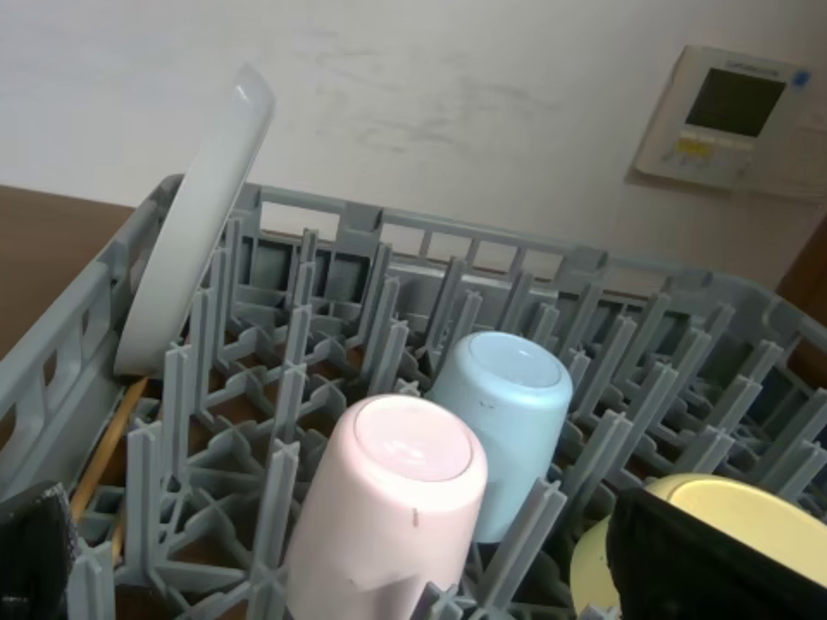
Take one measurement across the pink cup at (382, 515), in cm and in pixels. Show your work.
Actual size ≈ 5.9 cm
Edge pixels: (309, 494), (469, 542)
Size in the image = √((469 − 309)² + (542 − 494)²) = 167 px
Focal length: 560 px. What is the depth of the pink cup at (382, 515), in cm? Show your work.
Distance from the camera = focal length × actual size ÷ size in the image = 560 × 5.9 ÷ 167 = 19.8 cm
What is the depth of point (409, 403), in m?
0.223
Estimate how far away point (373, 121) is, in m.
0.564
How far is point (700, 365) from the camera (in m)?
0.440
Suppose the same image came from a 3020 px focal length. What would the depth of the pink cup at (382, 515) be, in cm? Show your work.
Distance from the camera = focal length × actual size ÷ size in the image = 3020 × 5.9 ÷ 167 = 106.7 cm
